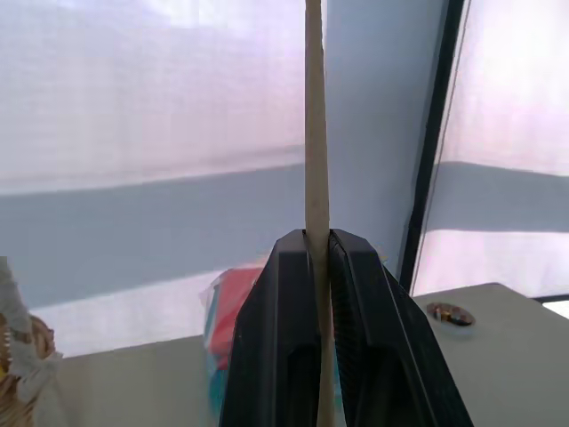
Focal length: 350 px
Based on this photo, what's the distance between the spot at pixel <140, 186> and the spot at pixel <186, 30> (centimeters)?
about 28.5 cm
With the spot at pixel <324, 251> as zero, what's the depth of the spot at pixel <186, 30> (centimeters)?
about 50.9 cm
Can you tell how far the spot at pixel <131, 105> is from the camera (centimeters)?
about 60.5 cm
Compute the depth of the spot at pixel <140, 186> in camera coordinates. (in centimeters)
about 64.7 cm
How much further away from here is the spot at pixel <107, 182> than the spot at pixel <21, 363> (centimeters)?
about 32.1 cm
